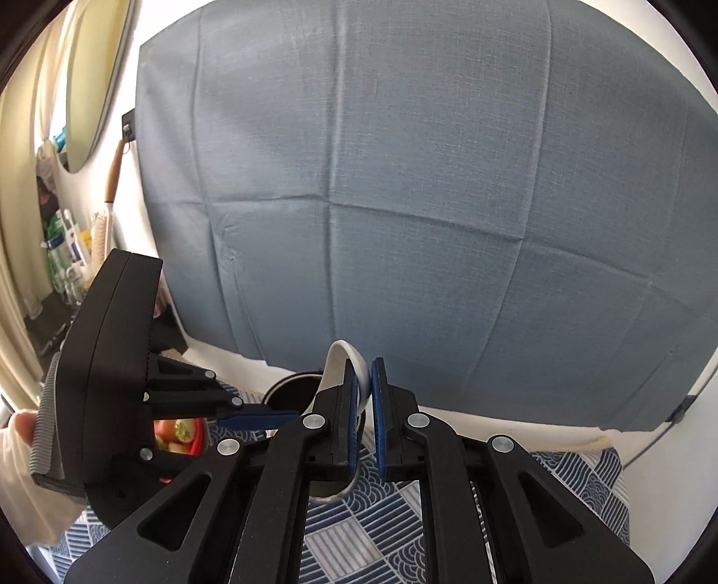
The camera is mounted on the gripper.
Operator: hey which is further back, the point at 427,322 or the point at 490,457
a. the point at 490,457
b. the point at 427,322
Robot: b.
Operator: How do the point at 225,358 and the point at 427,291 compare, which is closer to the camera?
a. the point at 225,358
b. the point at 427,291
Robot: b.
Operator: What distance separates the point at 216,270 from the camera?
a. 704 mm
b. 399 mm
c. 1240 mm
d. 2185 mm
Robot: b.
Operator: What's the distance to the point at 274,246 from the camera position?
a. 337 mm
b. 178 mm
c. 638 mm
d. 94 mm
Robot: a.
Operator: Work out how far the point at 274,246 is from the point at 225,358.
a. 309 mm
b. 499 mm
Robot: a.
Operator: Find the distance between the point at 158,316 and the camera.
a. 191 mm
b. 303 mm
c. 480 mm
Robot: c.
